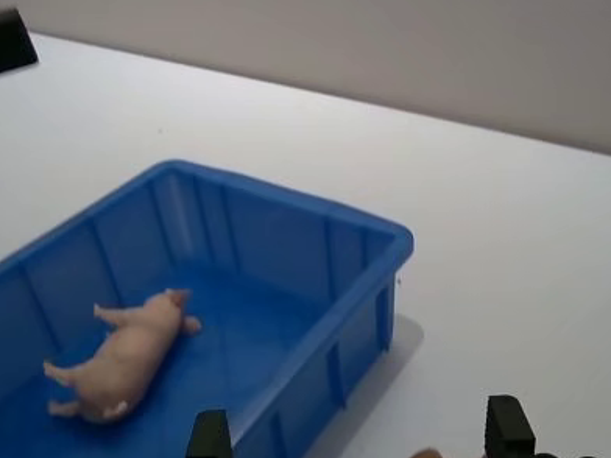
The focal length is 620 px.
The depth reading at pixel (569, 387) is 31.2cm.
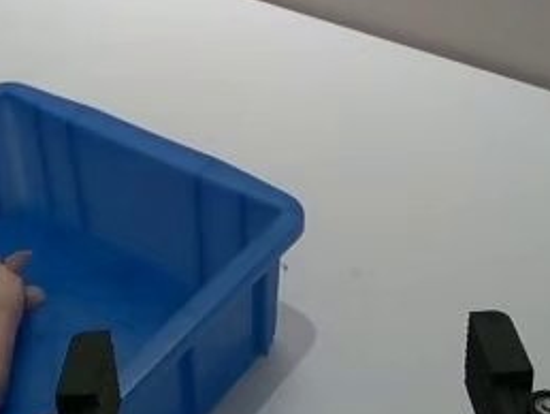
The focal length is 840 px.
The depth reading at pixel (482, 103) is 52.6cm.
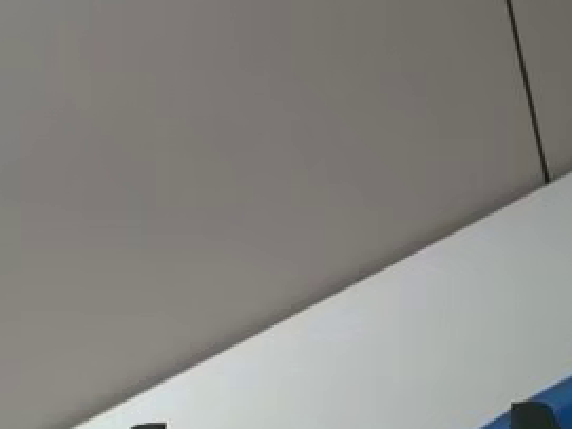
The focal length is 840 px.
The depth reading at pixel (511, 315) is 50.7cm.
